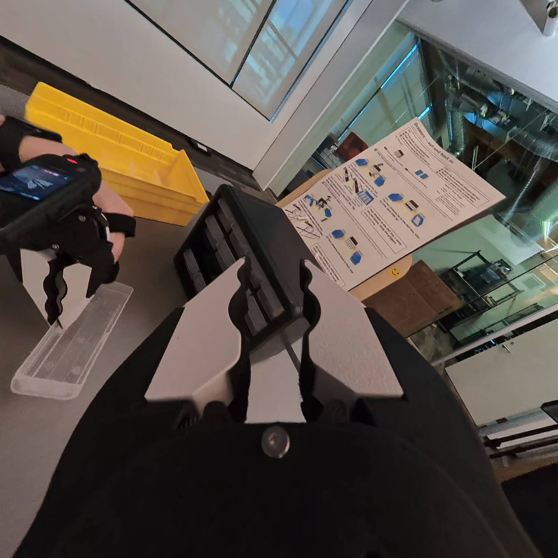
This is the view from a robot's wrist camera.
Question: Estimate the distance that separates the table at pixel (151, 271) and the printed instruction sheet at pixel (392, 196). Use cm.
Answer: Roughly 54.4 cm.

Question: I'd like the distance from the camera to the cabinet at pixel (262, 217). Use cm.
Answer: 41.4 cm.

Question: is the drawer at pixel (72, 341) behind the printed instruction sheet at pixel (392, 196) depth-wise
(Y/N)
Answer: N

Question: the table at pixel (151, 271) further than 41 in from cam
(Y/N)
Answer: N

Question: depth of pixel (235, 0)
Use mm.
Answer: About 2185 mm from the camera.

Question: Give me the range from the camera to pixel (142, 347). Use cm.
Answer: Pixel (142, 347) sits about 7.7 cm away.

